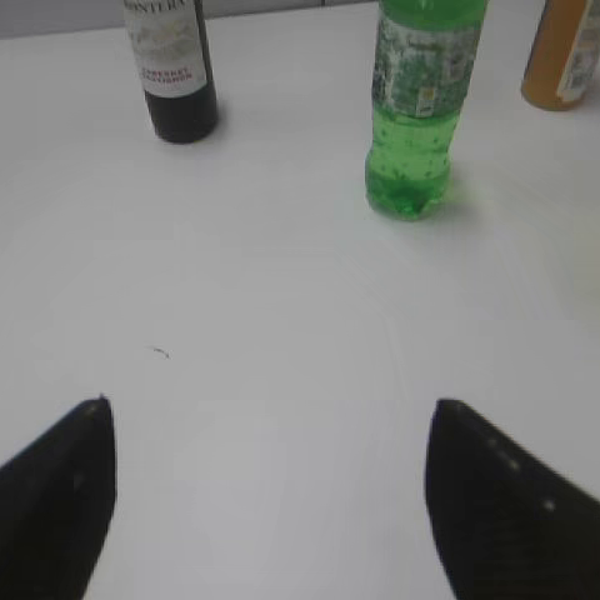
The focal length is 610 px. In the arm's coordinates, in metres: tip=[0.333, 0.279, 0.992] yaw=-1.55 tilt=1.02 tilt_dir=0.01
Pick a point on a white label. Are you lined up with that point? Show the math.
White label: pixel (163, 25)
Going straight down, the gripper lands: below the picture
Error right in the picture ≈ -0.075 m
Error up in the picture ≈ 0.385 m
Picture right, in the arm's axes = (cos(yaw), sin(yaw)) = (cos(-1.55), sin(-1.55)) = (0.021, -1.000)
Picture up, in the arm's axes = (-sin(yaw), cos(yaw)) = (1.000, 0.021)
Move = error right * picture right + error up * picture up = -0.075 * (0.021, -1.000) + 0.385 * (1.000, 0.021) = (0.383, 0.083) m
New position = tip + move = (0.333, 0.279) + (0.383, 0.083) = (0.716, 0.362) m
Length of the move = sqrt(0.383^2 + 0.083^2) = 0.392 m
Lined up (within 0.02 m)? 0.392 >= 0.02, so no
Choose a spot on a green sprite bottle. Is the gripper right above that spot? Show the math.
Green sprite bottle: pixel (426, 40)
Going straight down, the gripper lands: below the picture
Error right in the picture ≈ 0.093 m
Error up in the picture ≈ 0.281 m
Picture right, in the arm's axes = (cos(yaw), sin(yaw)) = (cos(-1.55), sin(-1.55)) = (0.021, -1.000)
Picture up, in the arm's axes = (-sin(yaw), cos(yaw)) = (1.000, 0.021)
Move = error right * picture right + error up * picture up = 0.093 * (0.021, -1.000) + 0.281 * (1.000, 0.021) = (0.283, -0.087) m
New position = tip + move = (0.333, 0.279) + (0.283, -0.087) = (0.616, 0.192) m
Length of the move = sqrt(0.283^2 + (-0.087)^2) = 0.296 m
Lined up (within 0.02 m)? 0.296 >= 0.02, so no
